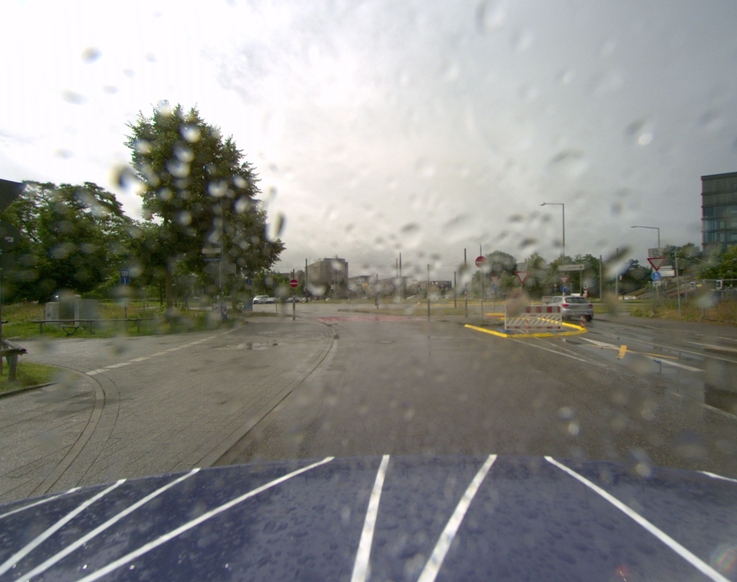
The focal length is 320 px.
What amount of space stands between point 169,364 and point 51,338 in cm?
1066

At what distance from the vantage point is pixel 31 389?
5.77m

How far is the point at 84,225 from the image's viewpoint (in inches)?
1148

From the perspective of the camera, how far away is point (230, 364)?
7.98 meters

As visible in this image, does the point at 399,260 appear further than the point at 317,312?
Yes

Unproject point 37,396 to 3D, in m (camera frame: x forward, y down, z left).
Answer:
(5.50, 1.73, 5.41)

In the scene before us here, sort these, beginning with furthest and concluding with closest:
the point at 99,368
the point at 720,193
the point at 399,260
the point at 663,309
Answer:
the point at 720,193 → the point at 399,260 → the point at 663,309 → the point at 99,368

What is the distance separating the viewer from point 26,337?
14.4m

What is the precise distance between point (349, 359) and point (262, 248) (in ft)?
81.6

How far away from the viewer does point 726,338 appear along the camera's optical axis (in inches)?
413

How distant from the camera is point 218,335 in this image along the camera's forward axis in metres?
13.8

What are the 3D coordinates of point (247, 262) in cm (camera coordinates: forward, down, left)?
(2690, -237, 991)

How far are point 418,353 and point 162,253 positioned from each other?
14590 mm

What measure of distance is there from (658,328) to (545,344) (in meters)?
7.88

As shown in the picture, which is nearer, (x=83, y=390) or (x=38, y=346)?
(x=83, y=390)

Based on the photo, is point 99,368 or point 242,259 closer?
point 99,368

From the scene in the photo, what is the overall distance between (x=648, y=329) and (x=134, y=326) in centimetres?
2377

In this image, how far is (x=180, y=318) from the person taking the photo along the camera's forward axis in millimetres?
17919

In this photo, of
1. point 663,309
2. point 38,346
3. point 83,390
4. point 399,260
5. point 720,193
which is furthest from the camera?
point 720,193

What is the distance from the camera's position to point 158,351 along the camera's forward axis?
9947mm

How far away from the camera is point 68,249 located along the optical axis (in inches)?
1059

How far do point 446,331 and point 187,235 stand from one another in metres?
13.8

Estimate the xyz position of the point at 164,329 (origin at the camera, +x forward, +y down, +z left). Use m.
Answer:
(15.52, 1.85, 9.56)
